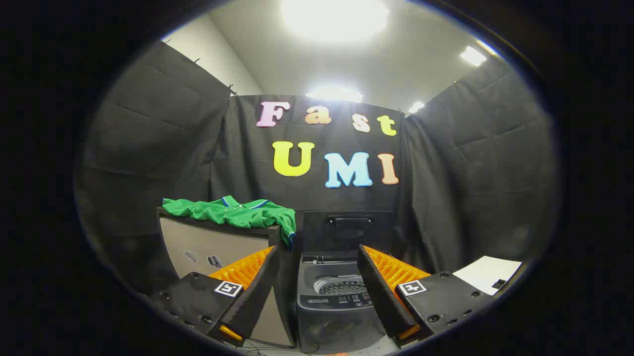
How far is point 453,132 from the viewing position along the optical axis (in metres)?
0.872

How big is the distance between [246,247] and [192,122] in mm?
1085

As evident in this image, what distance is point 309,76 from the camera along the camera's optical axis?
2.172m

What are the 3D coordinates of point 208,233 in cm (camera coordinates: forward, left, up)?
(26.4, 23.3, -11.5)

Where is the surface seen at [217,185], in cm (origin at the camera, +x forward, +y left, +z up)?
(99.0, 73.6, -0.1)

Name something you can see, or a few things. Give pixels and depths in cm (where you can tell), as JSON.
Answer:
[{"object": "white sheet", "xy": [488, 274]}, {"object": "washing machine", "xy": [337, 301], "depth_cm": 30.8}, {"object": "cabinet", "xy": [213, 247], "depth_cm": 26.3}, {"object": "green shirt", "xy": [233, 211], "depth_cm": 34.9}]

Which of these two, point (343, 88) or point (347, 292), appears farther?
point (343, 88)

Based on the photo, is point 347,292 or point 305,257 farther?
point 305,257

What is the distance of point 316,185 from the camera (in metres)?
1.189

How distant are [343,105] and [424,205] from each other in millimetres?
1247

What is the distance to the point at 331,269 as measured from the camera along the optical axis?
51.8cm

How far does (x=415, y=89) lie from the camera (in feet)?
7.225

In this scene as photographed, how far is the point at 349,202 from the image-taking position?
1.167m

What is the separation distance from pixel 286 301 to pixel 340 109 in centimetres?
159.9

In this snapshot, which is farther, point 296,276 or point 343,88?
point 343,88

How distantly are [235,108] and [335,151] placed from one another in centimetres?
100.2

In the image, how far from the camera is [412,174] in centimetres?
120.2

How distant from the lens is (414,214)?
1062mm
